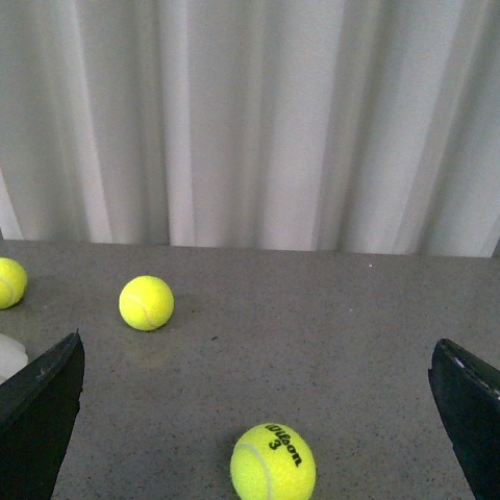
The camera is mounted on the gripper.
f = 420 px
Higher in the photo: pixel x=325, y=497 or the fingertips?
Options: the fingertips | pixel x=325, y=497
the fingertips
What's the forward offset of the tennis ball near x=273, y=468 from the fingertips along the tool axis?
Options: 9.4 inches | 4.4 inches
4.4 inches
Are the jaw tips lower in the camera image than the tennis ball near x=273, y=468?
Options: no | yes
no
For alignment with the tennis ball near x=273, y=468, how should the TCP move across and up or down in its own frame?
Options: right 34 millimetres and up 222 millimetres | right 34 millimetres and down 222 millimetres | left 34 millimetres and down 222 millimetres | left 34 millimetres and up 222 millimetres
right 34 millimetres and down 222 millimetres
